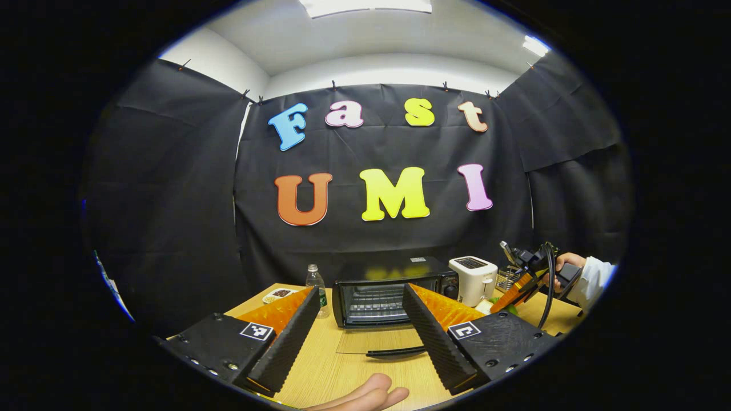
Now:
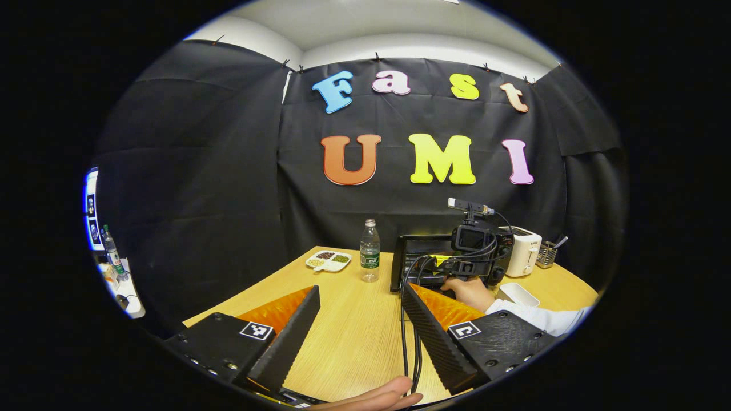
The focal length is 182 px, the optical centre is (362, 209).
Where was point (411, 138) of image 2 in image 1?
[362, 174]
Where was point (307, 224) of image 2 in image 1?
[265, 262]
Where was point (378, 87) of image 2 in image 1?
[331, 121]
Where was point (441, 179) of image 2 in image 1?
[393, 215]
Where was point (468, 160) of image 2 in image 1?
[421, 192]
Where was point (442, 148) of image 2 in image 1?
[393, 183]
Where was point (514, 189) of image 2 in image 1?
[472, 216]
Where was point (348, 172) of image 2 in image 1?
[300, 212]
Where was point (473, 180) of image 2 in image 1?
[426, 213]
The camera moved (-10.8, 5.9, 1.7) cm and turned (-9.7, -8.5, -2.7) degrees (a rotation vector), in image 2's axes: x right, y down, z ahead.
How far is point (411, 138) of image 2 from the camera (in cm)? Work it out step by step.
Same point in image 1: (362, 174)
Lens distortion: too large to triangulate
Estimated depth ≈ 85.4 cm
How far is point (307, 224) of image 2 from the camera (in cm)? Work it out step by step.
Same point in image 1: (265, 262)
Lens distortion: too large to triangulate
Estimated depth ≈ 97.0 cm
